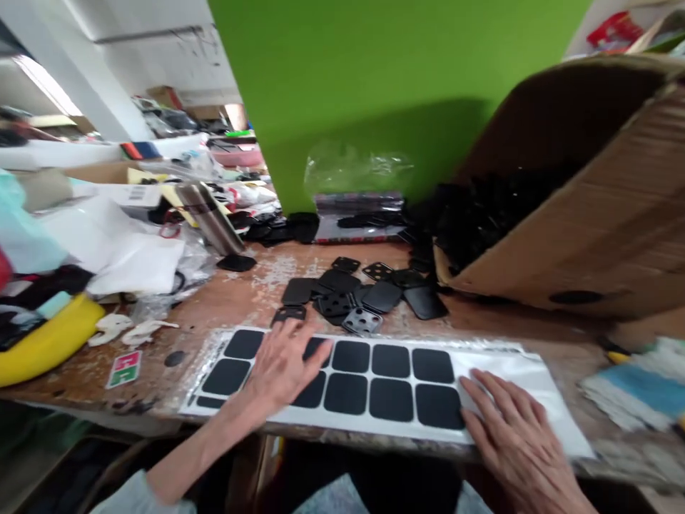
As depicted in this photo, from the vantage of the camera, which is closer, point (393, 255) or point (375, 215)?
point (393, 255)

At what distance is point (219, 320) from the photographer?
418 millimetres

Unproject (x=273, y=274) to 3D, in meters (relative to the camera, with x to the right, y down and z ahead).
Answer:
(-0.160, 0.054, 0.518)

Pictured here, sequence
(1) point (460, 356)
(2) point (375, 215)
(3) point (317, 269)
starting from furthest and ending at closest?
1. (2) point (375, 215)
2. (3) point (317, 269)
3. (1) point (460, 356)

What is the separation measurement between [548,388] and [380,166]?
597 mm

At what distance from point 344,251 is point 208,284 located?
13.13 inches

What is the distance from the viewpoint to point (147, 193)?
52.1 cm

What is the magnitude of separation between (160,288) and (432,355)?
522 millimetres

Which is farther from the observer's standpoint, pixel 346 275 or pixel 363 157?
pixel 363 157

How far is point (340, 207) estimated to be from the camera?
62.7cm

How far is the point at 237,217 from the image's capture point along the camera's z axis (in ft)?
2.342

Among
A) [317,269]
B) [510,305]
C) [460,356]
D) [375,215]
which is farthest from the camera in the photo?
[375,215]

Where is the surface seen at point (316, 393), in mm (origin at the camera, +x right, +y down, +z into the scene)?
(-35, 241, 300)

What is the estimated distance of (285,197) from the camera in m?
0.639

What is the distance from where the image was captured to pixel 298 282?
18.57 inches

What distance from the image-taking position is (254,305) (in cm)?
44.2

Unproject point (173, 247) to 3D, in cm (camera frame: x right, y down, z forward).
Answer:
(-40.3, -3.2, 52.8)

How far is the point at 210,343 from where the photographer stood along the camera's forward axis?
37.5cm

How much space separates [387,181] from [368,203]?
0.284ft

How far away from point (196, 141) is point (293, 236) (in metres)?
1.301

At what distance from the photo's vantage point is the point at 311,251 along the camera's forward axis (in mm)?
587

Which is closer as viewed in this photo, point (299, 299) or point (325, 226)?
point (299, 299)

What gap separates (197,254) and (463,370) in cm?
61.7
